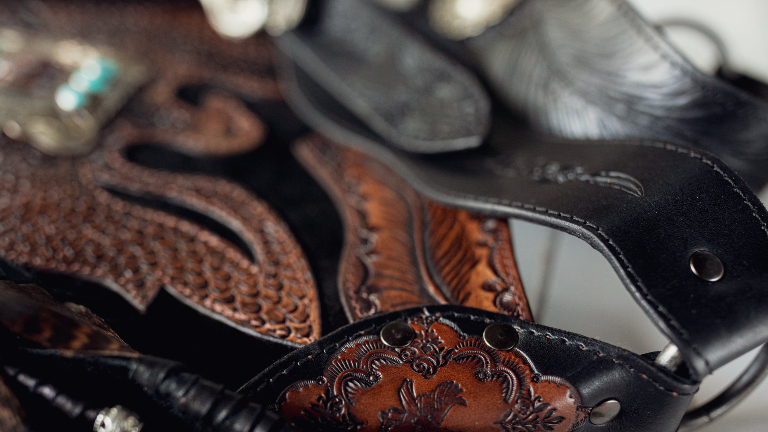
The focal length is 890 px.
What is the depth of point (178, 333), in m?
0.20
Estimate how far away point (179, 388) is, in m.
0.16
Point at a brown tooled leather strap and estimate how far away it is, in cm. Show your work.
Position in the image: (410, 241)
Opposite edges: (294, 149), (530, 320)
Size in pixels = sqrt((530 - 294)^2 + (320 - 149)^2) = 291 px
True size ≈ 7.1 cm
Distance from the camera = focal length * true size / size in pixels = 890 * 7.1 / 291 = 21.7 cm
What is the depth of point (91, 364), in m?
0.16
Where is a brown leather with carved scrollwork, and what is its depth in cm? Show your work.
Position in the image: (430, 392)
Opposite edges: (290, 386), (577, 395)
Size in pixels = sqrt((577 - 290)^2 + (395 - 386)^2) = 287 px
True size ≈ 5.5 cm
Distance from the camera = focal length * true size / size in pixels = 890 * 5.5 / 287 = 17.1 cm
